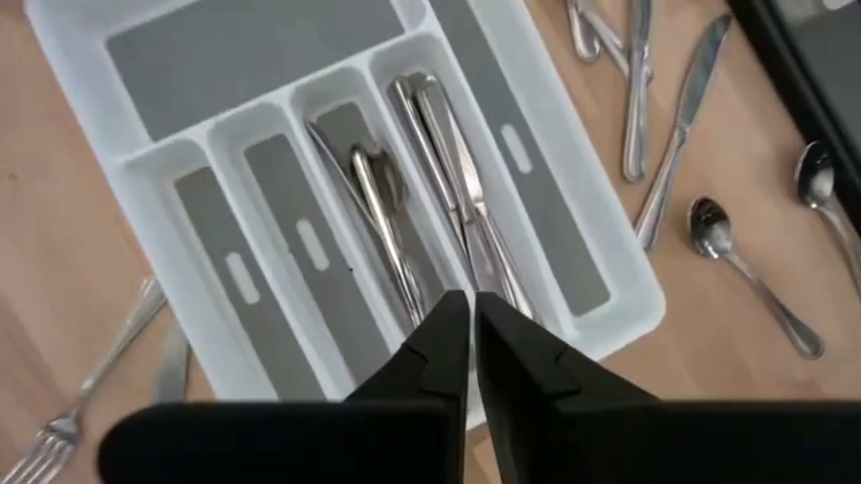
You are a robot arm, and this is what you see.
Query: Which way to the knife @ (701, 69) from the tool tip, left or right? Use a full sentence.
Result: With the gripper as reference, the knife @ (701, 69) sits to the right.
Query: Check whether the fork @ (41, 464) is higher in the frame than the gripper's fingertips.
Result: No.
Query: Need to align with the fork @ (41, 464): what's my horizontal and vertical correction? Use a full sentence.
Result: Aiming the tool tip at the fork @ (41, 464) without moving forward requires 293 mm to the left and 207 mm down.
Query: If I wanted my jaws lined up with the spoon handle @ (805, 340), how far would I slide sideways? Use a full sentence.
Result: To line the gripper up with the spoon handle @ (805, 340), it needs to move 314 mm to the right.
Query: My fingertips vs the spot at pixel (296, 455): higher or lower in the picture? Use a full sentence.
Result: The fingertips are higher in the picture.
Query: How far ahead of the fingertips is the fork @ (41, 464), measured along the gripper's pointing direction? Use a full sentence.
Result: The forward distance from the fingertips along the approach axis to the fork @ (41, 464) is 142 mm.
